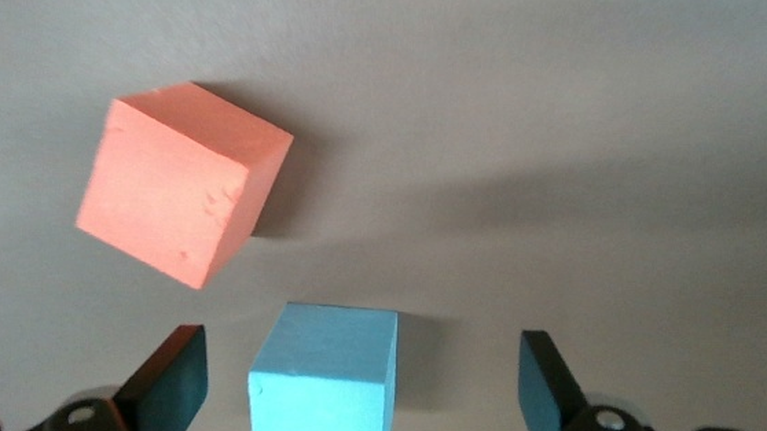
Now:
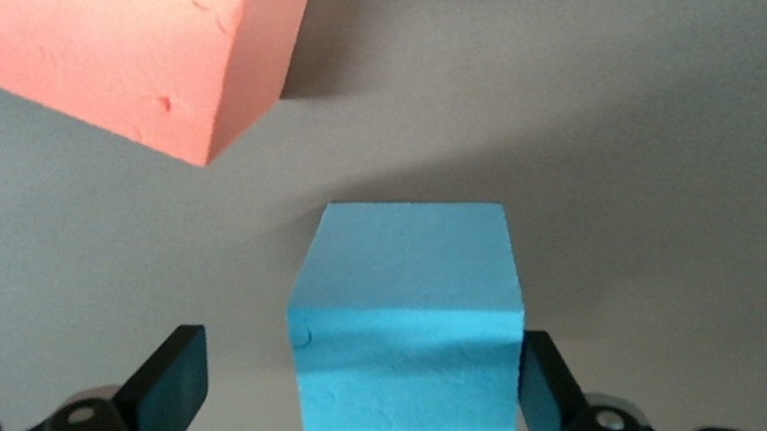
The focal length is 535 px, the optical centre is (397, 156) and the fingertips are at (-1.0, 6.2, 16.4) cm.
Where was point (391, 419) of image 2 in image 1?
out of view
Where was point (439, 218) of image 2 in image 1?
[354, 320]
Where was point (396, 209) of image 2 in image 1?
[328, 311]
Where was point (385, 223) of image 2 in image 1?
[319, 320]
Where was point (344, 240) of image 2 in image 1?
[291, 330]
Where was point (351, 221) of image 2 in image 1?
[298, 317]
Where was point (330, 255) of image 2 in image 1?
[280, 340]
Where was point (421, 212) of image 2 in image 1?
[343, 314]
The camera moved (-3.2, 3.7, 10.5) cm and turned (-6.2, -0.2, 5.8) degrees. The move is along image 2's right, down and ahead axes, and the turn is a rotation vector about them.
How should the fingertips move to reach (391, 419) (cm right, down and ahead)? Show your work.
Match in image 1: out of view, so can't triangulate
Estimated depth ≈ 14.6 cm
Right of the camera = (x - centre x) × depth / focal length = (391 - 397) × 14.6 / 535 = -0.2 cm
Down from the camera = (y - centre y) × depth / focal length = (419 - 156) × 14.6 / 535 = 7.2 cm
From the fingertips = (right, down, depth) - fingertips = (-0.2, 7.2, 14.6) - (-1.0, 6.2, 16.4) = (0.8, 1.0, -1.8) cm
Would the fingertips close on that exact spot? yes
